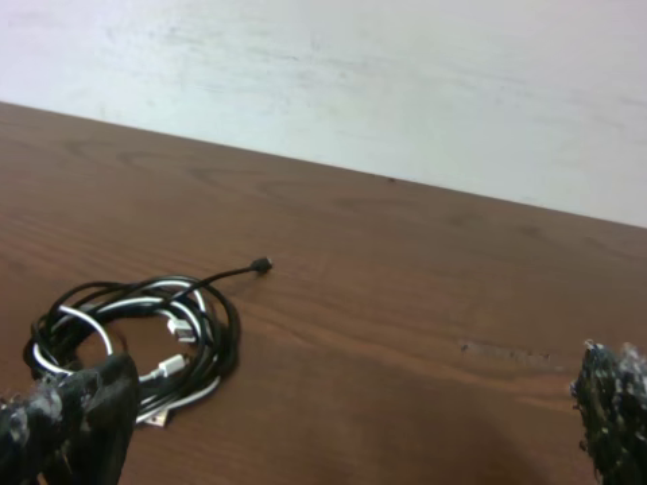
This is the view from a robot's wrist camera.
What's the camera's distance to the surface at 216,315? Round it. 35 cm.
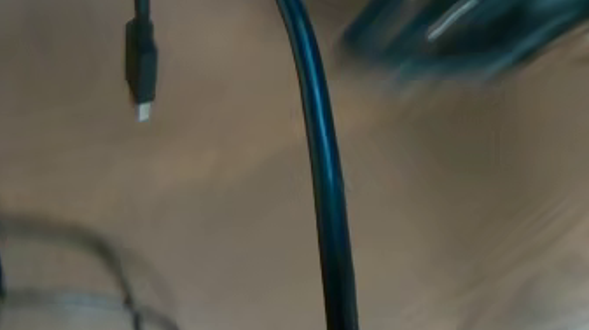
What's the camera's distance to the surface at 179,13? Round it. 45 cm.
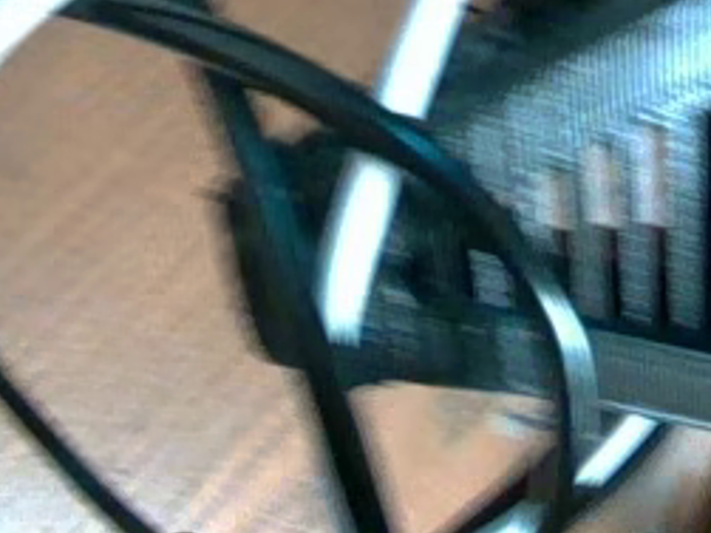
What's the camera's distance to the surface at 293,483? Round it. 25 cm.
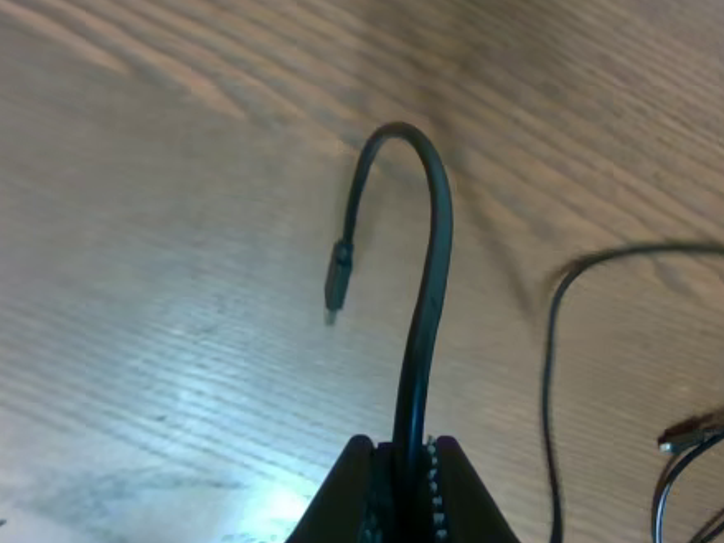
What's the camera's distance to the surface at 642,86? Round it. 29 cm.
